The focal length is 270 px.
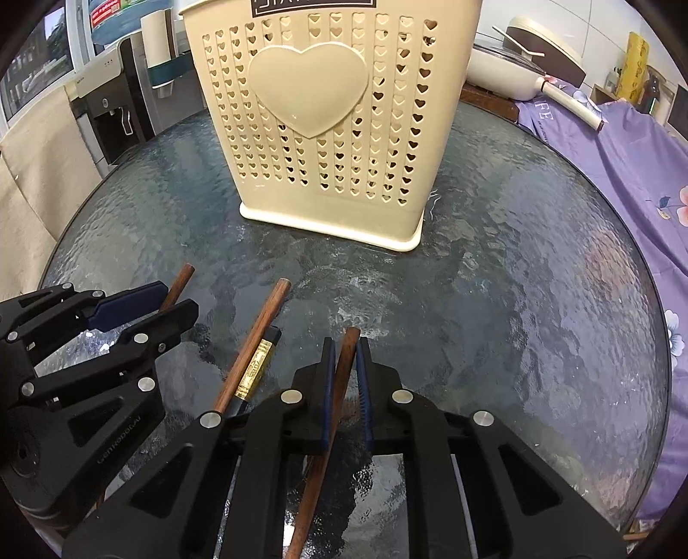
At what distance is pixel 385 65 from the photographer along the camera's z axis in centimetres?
7.8

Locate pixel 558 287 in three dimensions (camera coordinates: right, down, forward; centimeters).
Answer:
(16.4, 0.8, 15.4)

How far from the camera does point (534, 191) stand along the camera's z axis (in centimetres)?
22.3

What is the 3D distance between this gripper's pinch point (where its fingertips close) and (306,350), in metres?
0.020

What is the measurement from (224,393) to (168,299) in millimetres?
73

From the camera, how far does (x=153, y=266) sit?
0.529 feet

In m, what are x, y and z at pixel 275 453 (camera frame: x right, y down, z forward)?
(-0.017, 0.045, 0.055)

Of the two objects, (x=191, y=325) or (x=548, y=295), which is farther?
(x=548, y=295)

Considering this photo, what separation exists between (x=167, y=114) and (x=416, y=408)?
35.70 inches

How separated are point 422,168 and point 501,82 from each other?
0.607m

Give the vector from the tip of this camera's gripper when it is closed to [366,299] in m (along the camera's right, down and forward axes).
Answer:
(0.012, -0.024, 0.019)

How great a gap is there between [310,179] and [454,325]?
116 mm

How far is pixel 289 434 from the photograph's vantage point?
0.068 metres

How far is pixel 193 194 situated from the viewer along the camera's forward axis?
0.208 metres

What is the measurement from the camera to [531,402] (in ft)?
0.360

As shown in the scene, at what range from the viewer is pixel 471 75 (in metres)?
0.451

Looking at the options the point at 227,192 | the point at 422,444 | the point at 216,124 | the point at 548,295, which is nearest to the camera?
the point at 422,444

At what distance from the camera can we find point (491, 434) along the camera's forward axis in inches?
2.23

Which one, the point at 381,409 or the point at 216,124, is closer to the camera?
the point at 381,409

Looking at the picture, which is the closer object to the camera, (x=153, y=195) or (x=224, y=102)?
(x=224, y=102)

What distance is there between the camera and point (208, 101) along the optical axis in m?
0.109

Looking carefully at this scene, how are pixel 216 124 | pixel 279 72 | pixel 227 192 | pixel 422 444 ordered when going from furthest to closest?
pixel 227 192 → pixel 216 124 → pixel 279 72 → pixel 422 444

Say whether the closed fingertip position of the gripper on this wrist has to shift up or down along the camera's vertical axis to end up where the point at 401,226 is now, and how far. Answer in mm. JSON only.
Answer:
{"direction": "up", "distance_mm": 67}

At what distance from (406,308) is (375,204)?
6.1 cm

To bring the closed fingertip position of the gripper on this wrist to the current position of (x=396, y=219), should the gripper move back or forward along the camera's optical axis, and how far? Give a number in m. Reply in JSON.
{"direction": "forward", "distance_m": 0.021}

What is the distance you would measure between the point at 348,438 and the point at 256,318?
0.263 ft

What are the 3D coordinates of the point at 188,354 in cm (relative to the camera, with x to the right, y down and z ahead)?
(-8.8, 4.4, 12.6)
